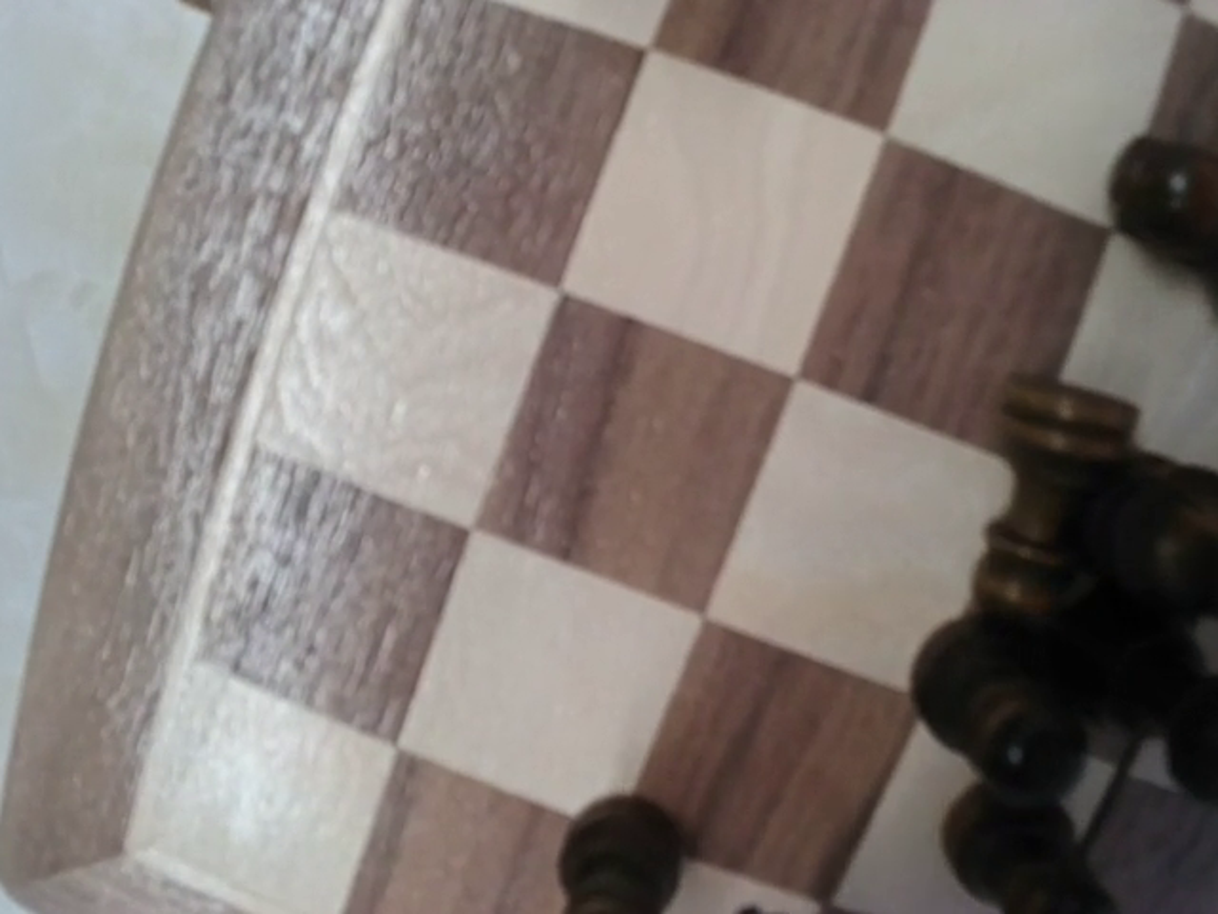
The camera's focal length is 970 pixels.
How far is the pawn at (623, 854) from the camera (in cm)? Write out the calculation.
True size: about 1.5 cm
Edge pixels: (560, 854), (684, 854)
Size in the image = 684 - 560 = 124 px
Distance from the camera = focal length * true size / size in the image = 970 * 1.5 / 124 = 11.7 cm
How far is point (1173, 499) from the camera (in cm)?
8.6
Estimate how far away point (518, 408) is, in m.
0.115
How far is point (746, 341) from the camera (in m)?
0.112
